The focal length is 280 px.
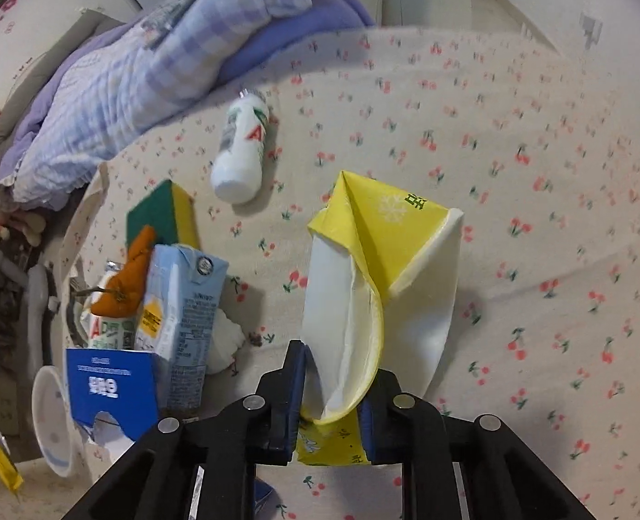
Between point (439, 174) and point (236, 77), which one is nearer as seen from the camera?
point (439, 174)

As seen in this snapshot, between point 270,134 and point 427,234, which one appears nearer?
point 427,234

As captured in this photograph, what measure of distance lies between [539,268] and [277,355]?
17.3cm

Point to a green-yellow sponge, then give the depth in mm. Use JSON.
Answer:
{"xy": [163, 213], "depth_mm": 198}

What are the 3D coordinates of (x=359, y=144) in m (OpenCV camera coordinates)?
(0.030, -0.090, 0.205)

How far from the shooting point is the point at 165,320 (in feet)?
0.45

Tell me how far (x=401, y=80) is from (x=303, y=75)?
10.2 cm

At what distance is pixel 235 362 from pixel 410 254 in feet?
0.42

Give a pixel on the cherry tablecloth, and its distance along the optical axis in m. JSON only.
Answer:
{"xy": [533, 183], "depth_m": 0.157}

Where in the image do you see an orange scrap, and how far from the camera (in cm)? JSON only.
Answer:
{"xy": [127, 275], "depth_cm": 15.6}

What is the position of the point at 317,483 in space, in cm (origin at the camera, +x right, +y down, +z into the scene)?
(-0.3, 13.0, 12.8)

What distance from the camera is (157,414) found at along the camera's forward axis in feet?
0.34

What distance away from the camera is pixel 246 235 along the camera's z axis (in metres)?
0.20

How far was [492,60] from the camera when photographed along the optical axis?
20.7cm

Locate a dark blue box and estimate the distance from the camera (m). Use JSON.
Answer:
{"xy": [106, 387], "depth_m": 0.110}

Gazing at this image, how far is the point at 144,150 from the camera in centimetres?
30.5

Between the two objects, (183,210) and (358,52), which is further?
(358,52)

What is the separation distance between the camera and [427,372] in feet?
0.42

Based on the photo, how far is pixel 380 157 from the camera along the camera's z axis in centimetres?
19.6

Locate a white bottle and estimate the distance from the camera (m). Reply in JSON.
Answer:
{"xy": [241, 151], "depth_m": 0.189}

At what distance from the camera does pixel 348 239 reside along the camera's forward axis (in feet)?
0.34

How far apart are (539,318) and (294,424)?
15.0 cm

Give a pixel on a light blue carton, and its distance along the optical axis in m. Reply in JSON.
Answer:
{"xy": [184, 312], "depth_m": 0.134}
